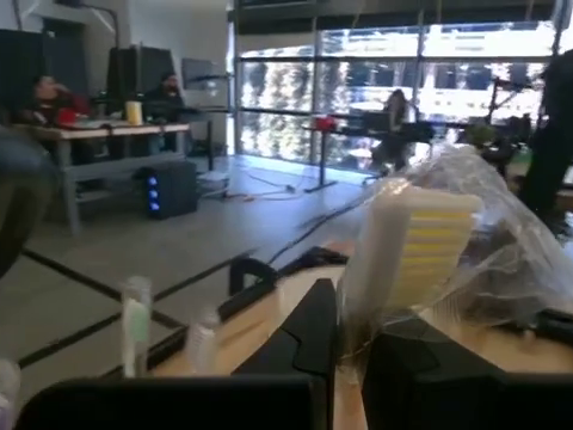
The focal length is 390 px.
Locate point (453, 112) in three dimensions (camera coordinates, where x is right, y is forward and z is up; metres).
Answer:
(1.914, 4.325, 1.172)

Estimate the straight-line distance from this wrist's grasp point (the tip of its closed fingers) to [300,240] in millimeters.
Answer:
3280

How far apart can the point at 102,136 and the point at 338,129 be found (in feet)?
8.344

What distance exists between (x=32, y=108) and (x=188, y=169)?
1424 mm

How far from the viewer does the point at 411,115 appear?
4409mm

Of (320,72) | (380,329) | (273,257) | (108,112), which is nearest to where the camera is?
(380,329)

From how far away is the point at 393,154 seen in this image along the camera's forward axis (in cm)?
429.2

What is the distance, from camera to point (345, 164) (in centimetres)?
499.4

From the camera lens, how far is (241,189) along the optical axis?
187.11 inches

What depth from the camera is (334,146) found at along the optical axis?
5.042 metres

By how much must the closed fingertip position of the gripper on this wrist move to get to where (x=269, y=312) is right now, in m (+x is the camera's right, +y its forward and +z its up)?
(-0.044, 0.534, -0.141)

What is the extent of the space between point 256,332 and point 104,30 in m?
5.285

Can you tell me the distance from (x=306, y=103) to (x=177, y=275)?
10.947ft

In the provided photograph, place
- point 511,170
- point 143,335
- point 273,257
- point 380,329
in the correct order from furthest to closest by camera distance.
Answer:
1. point 273,257
2. point 511,170
3. point 143,335
4. point 380,329

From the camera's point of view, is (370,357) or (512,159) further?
(512,159)

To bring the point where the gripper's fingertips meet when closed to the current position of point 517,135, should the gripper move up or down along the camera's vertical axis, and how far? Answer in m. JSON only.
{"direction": "up", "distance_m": 0.393}

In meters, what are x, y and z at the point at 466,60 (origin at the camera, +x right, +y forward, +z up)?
(2.000, 4.175, 1.720)

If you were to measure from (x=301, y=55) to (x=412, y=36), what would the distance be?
148.5 cm

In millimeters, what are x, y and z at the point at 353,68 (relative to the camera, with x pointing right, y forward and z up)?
(860, 4863, 1854)

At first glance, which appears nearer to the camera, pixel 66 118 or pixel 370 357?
pixel 370 357

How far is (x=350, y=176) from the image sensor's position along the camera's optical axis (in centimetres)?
498.5

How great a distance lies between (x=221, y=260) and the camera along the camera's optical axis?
297.4cm

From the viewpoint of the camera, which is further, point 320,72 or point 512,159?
point 320,72

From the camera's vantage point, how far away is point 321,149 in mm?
5099

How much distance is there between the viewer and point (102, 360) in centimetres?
187.1

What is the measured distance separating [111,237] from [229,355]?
10.510 ft

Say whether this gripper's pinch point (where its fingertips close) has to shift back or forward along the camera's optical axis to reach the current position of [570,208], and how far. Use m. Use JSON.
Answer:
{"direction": "forward", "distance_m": 1.419}
